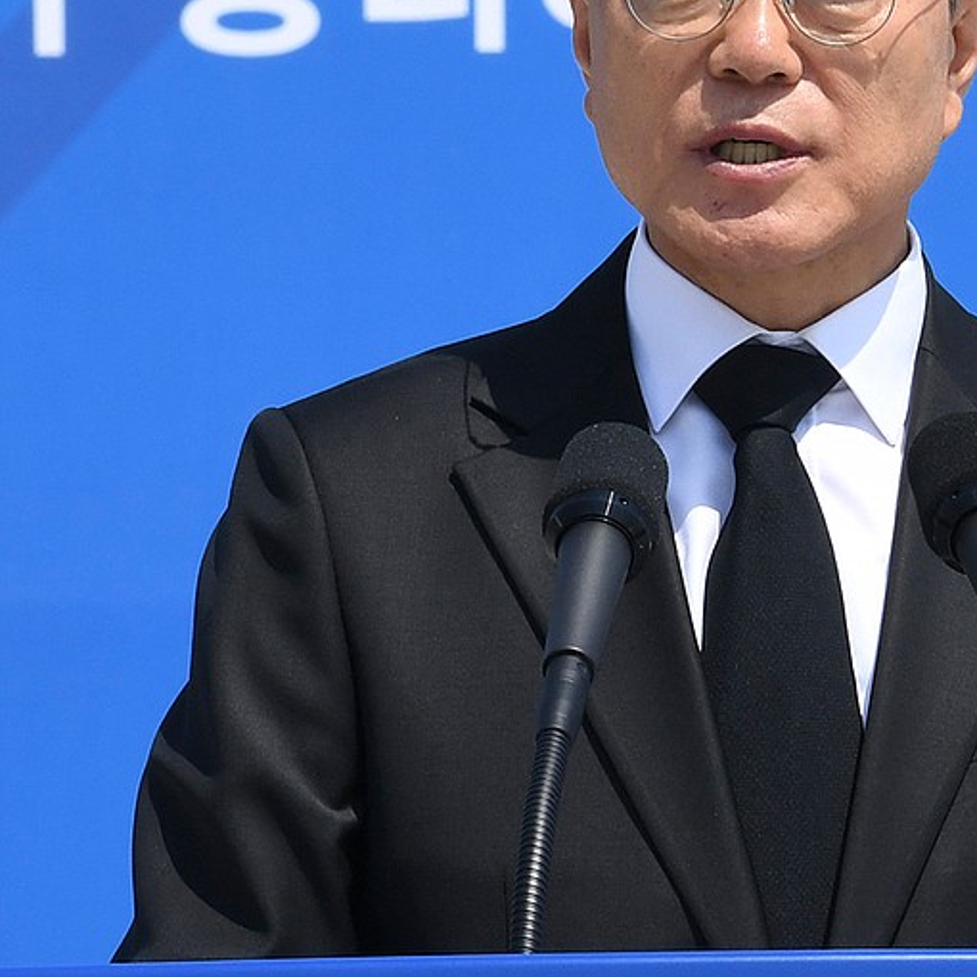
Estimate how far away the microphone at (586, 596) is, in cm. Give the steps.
Edge pixels: (656, 444), (512, 951)
Actual span parallel to the image plane ≈ 18.9 cm
Apparent span = √((656 - 512)² + (951 - 444)²) = 527 px
Focal length ≈ 13960 px
Depth = focal length × actual span / apparent span = 13960 × 18.9 / 527 = 500.7 cm
